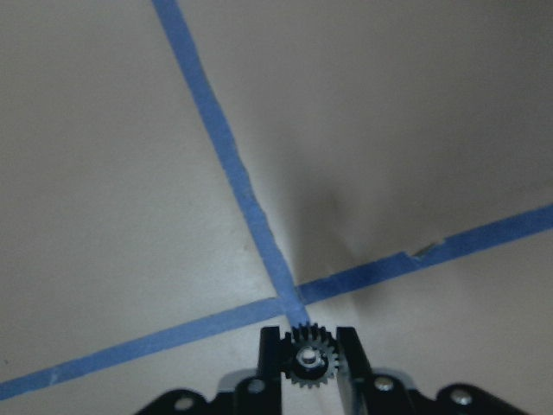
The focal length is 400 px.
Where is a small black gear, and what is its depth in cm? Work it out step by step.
Location: (312, 356)
Opposite edges: (311, 325), (311, 386)
Span in pixels = 386 - 325 = 61 px
Physical span ≈ 2.1 cm
Distance = focal length · physical span / span in pixels = 400 · 2.1 / 61 = 13.8 cm
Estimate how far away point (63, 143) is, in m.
0.187
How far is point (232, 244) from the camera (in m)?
0.182
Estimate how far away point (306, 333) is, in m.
0.147
